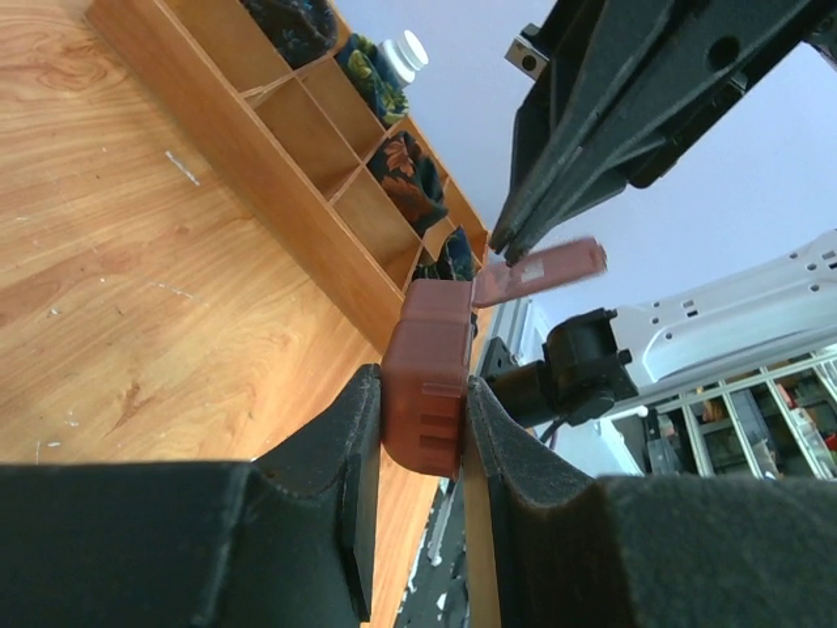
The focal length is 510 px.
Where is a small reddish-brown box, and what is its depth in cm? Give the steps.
Location: (425, 363)
Endpoints: (382, 373), (467, 380)
Apparent size = √((467 − 382)² + (380 − 373)²) = 85 px
Real size ≈ 2.1 cm
Depth = focal length × real size / apparent size = 510 × 2.1 / 85 = 12.6 cm
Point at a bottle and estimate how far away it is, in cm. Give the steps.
Location: (406, 52)
Endpoints: (395, 39), (415, 72)
Apparent size = √((415 − 395)² + (72 − 39)²) = 39 px
Real size ≈ 3.8 cm
Depth = focal length × real size / apparent size = 510 × 3.8 / 39 = 49.7 cm
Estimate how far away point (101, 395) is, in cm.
22.5
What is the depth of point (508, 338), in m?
0.668
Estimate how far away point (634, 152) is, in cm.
16.1
